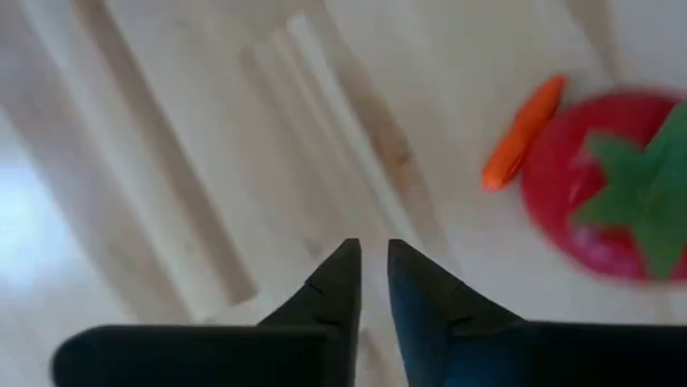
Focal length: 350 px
Give an estimate of the distance between the spot at column 364, row 95 and the spot at column 626, row 252. I need it in cm. Tell me briefly.
About 11.5 cm.
What's the straight distance from the spot at column 24, row 281 over to the spot at column 253, row 68, in cm? Tell me briefly.
Close to 19.4 cm.
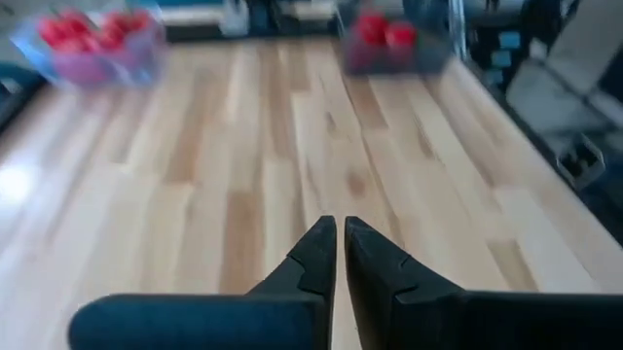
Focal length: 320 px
Give an estimate of the distance between the spot at column 414, row 146 and the spot at column 500, row 243. I need it in cm. Tell me briefly.
About 16.0 cm.
What's the straight distance from the spot at column 249, row 23 over to the spot at column 338, row 334, in cm? Tell me briefly.
Close to 59.8 cm.
